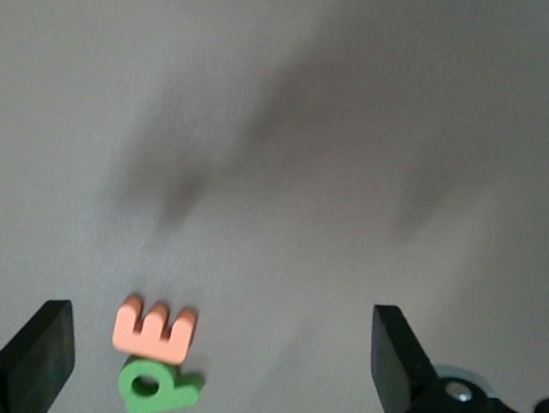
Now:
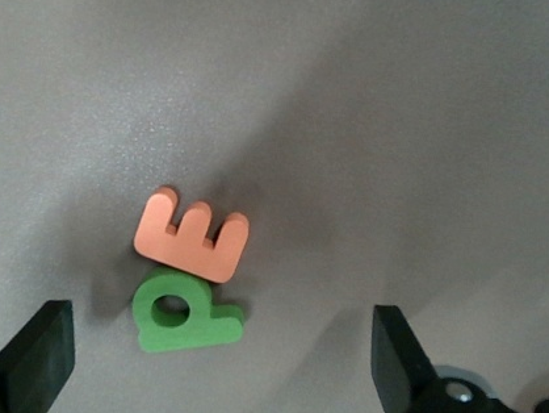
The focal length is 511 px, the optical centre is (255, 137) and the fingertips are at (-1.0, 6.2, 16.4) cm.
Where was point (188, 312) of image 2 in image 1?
[158, 386]
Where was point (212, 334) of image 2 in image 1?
[177, 399]
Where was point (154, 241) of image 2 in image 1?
[126, 339]
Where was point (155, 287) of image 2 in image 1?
[132, 371]
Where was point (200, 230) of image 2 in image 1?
[157, 328]
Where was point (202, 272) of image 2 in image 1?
[163, 357]
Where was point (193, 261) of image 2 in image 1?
[156, 349]
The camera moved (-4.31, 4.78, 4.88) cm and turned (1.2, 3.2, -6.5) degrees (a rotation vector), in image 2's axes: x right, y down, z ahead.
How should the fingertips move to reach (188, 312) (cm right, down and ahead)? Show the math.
In image 1: (158, 386)
Lens distortion: small
Without the rotation = (158, 386) rotated by (-1.2, -3.2, 6.5) degrees = (98, 388)
Shift in x = 98 - 188 = -90 px
Pixels from centre = 98 - 255 = -157 px
Depth = (focal length · move right - pixels from centre · move ahead) / shift = (511 · (-4.31) - (-157) · 4.88) / (-90) = (-2202.41 - (-766.16)) / (-90) = -1436.25 / (-90) = 16.0 cm
Right of the camera = (x - centre x) · depth / focal length = (188 - 255) · 16.0 / 511 = -2.1 cm
Down from the camera = (y - centre y) · depth / focal length = (312 - 137) · 16.0 / 511 = 5.5 cm
Offset = (right, down, depth) - fingertips = (-2.1, 5.5, 16.0) - (-1.0, 6.2, 16.4) = (-1.1, -0.7, -0.4) cm
If I closed now, would that point be between the fingertips? yes
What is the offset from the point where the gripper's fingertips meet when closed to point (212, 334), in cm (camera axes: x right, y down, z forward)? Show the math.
In image 1: (177, 399)
Lens distortion: small
Without the rotation = (177, 399) rotated by (-1.2, -3.2, 6.5) degrees = (116, 403)
Shift in x = 116 - 212 = -96 px
Pixels from centre = 116 - 255 = -139 px
Depth = (focal length · move right - pixels from centre · move ahead) / shift = (511 · (-4.31) - (-139) · 4.88) / (-96) = (-2202.41 - (-678.32)) / (-96) = -1524.09 / (-96) = 15.9 cm
Right of the camera = (x - centre x) · depth / focal length = (212 - 255) · 15.9 / 511 = -1.3 cm
Down from the camera = (y - centre y) · depth / focal length = (334 - 137) · 15.9 / 511 = 6.1 cm
Offset = (right, down, depth) - fingertips = (-1.3, 6.1, 15.9) - (-1.0, 6.2, 16.4) = (-0.3, -0.1, -0.5) cm
If I closed now, would that point be between the fingertips? yes
